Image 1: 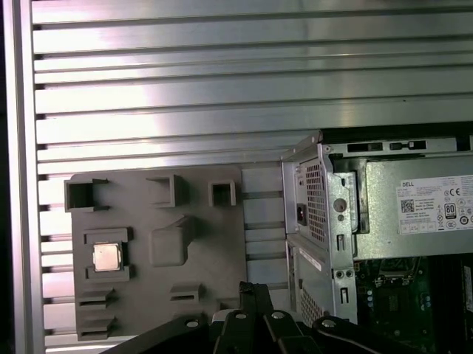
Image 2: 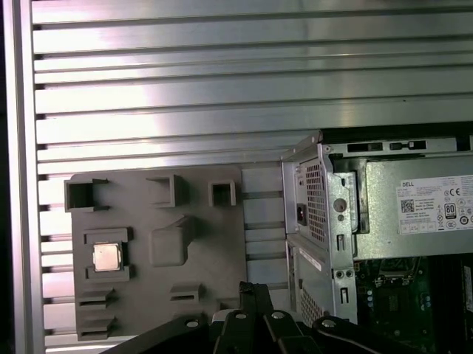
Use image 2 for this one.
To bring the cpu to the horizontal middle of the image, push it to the right.
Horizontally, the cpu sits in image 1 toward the left.
